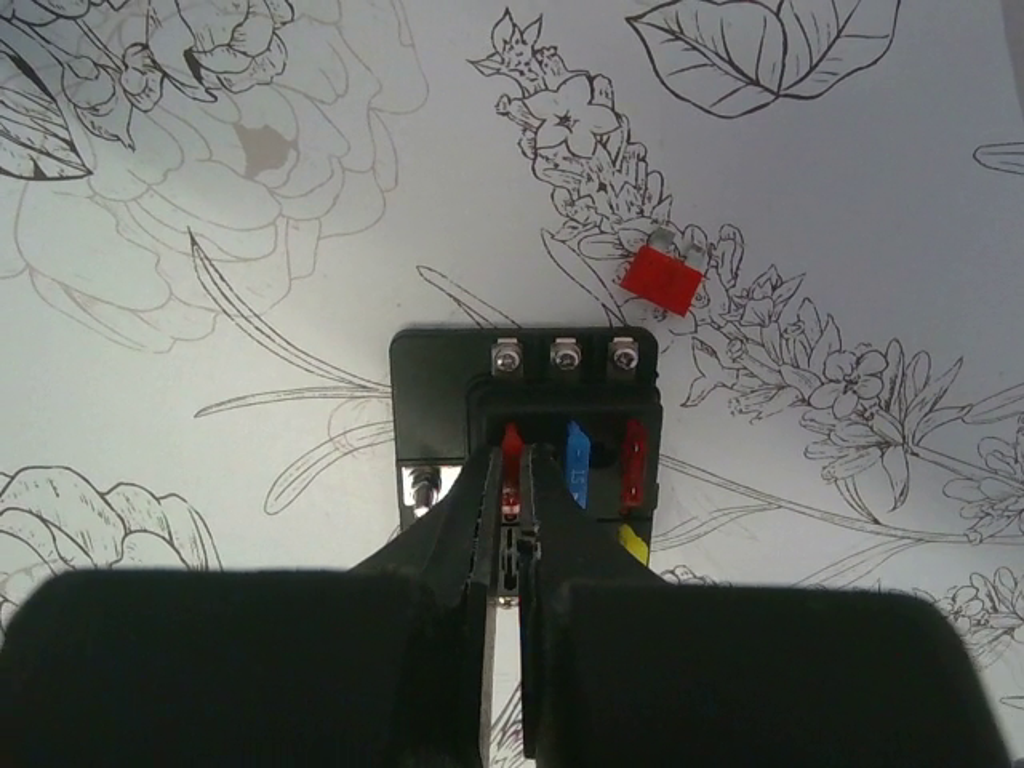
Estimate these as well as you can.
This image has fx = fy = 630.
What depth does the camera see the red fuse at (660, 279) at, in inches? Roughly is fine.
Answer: Around 6 in
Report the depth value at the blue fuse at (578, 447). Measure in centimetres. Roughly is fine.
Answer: Around 15 cm
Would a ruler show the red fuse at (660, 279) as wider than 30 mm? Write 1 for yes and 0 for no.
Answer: 0
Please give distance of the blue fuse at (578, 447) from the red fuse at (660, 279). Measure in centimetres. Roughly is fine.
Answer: Around 5 cm
